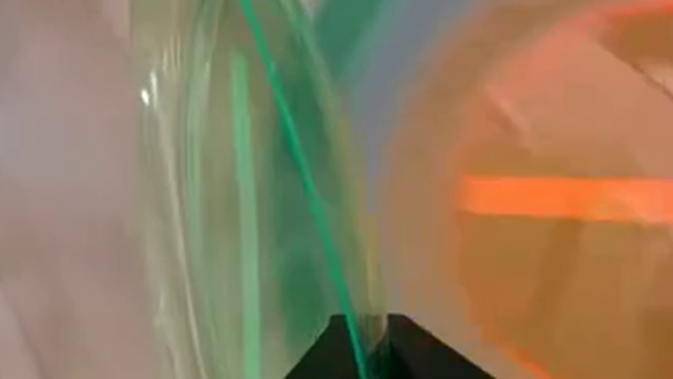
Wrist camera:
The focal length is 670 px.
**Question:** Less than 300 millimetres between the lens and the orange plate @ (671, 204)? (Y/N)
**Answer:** Y

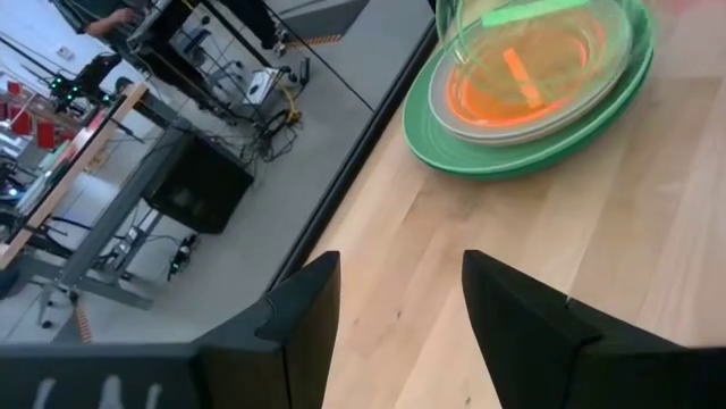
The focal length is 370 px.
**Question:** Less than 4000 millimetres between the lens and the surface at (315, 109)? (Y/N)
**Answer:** Y

